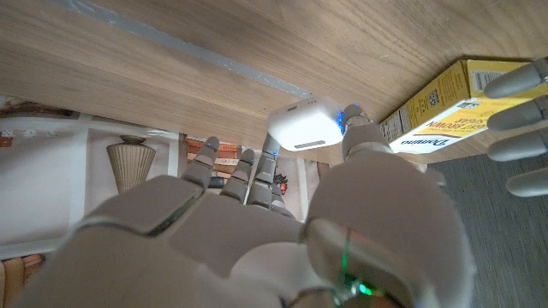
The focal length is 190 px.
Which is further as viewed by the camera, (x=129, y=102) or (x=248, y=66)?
(x=129, y=102)

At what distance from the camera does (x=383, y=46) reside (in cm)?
20.3

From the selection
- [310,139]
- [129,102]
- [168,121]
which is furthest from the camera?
[168,121]

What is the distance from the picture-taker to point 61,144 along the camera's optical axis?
0.33 metres

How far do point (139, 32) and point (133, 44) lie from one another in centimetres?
2.0

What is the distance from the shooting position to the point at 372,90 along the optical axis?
0.894 feet

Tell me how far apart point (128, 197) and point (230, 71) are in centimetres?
21.7

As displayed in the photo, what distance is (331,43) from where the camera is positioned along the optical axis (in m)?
0.20

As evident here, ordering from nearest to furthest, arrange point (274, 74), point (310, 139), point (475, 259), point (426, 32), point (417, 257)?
point (417, 257)
point (310, 139)
point (426, 32)
point (274, 74)
point (475, 259)

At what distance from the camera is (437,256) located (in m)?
0.04

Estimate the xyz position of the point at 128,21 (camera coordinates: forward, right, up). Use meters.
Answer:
(0.184, -0.144, 0.124)

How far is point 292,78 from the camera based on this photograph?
0.834 ft

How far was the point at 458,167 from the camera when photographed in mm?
1366

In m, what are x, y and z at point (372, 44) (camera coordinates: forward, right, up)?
(0.201, 0.100, 0.113)

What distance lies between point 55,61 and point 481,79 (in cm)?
49.6

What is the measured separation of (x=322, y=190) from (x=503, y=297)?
187.2 centimetres

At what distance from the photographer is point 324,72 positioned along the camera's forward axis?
242mm

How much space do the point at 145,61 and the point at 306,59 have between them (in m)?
0.20

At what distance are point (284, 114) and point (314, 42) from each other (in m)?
0.10

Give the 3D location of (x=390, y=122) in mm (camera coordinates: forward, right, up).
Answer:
(325, 194, 60)

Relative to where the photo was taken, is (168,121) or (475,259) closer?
(168,121)

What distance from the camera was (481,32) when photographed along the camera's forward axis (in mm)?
185

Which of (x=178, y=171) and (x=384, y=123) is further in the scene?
(x=178, y=171)
